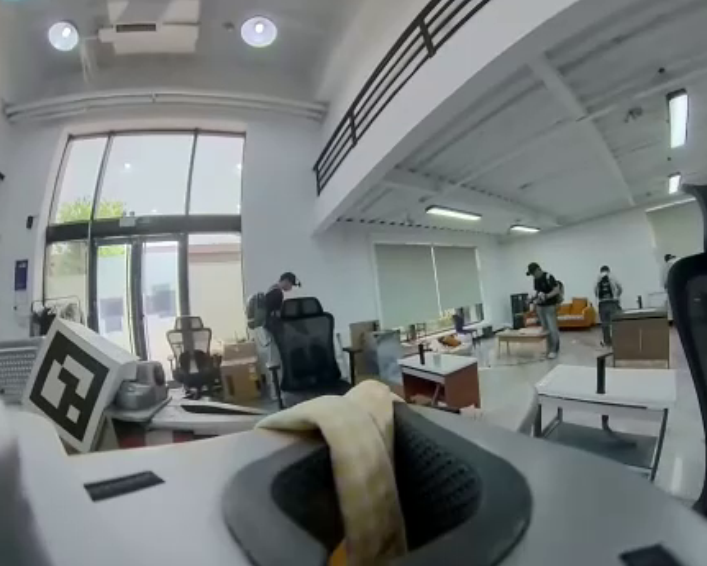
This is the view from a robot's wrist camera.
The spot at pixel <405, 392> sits 220.2 centimeters from the camera.
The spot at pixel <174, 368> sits 268.6 centimeters from the camera.
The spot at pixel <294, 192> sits 436.5 centimeters from the camera.
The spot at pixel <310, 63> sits 370.2 centimeters from the camera.
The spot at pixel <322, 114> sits 446.7 centimeters from the camera.
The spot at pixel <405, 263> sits 534.0 centimeters from the camera.
